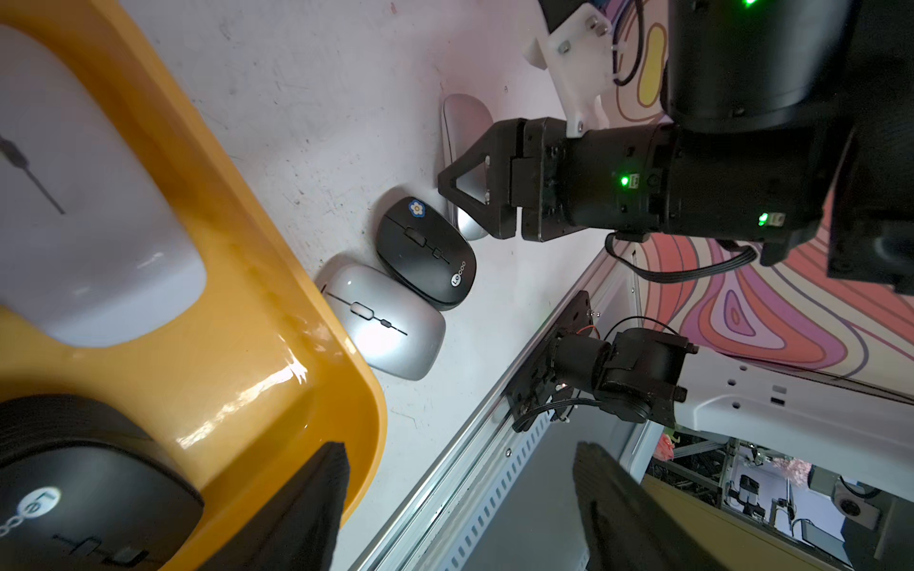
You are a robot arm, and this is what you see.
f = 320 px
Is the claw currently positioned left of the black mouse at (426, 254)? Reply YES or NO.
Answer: NO
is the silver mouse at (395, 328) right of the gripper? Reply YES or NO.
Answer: NO
